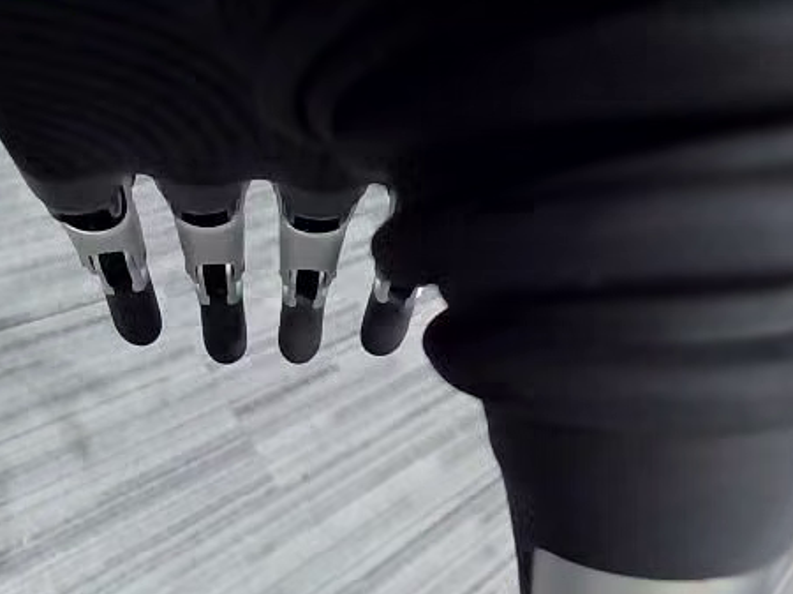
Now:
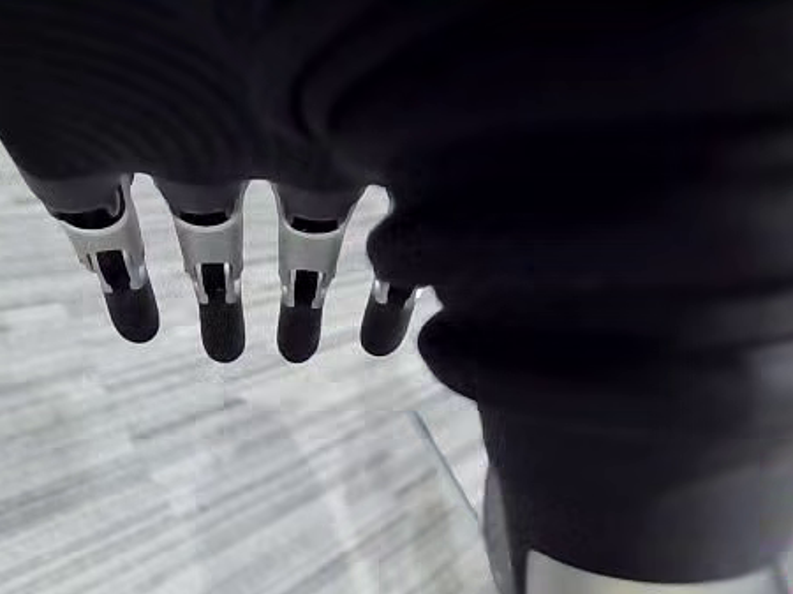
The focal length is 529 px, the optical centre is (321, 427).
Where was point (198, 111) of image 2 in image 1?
on the gripper
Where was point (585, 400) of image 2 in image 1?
on the gripper
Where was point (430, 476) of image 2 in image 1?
hidden
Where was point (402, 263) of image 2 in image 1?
on the gripper
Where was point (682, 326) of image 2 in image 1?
on the gripper
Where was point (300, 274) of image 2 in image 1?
on the gripper
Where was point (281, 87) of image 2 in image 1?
on the gripper
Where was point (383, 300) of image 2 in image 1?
on the gripper
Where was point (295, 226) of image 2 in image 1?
on the gripper
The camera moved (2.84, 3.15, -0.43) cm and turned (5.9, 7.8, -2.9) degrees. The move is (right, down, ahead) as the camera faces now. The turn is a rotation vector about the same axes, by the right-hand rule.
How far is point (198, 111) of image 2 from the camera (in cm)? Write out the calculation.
Match in image 1: it moves with the camera, so can't triangulate
Depth by eye ≈ 6.8 cm
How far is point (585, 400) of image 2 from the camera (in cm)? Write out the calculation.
Match in image 1: it moves with the camera, so can't triangulate
Depth by eye ≈ 5.1 cm
